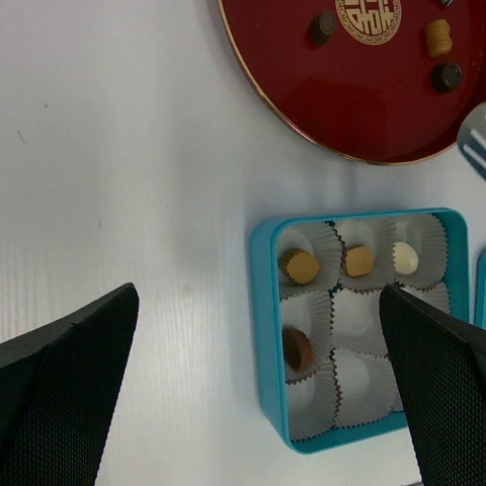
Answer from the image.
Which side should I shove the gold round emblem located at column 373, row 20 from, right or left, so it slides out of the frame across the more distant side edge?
right
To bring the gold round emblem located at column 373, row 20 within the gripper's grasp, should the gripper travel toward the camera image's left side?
no
